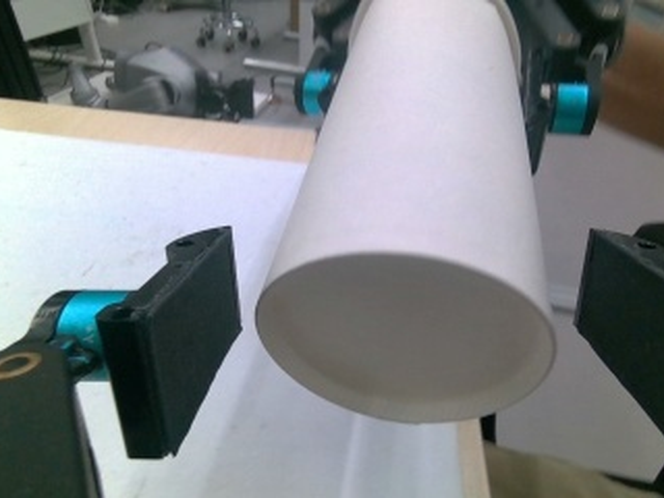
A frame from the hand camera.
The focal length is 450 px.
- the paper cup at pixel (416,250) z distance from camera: 0.067m
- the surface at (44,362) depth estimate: 0.066m
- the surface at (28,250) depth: 0.323m
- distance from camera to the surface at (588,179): 1.877m
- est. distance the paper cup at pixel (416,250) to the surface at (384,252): 0.005m
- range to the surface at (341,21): 0.176m
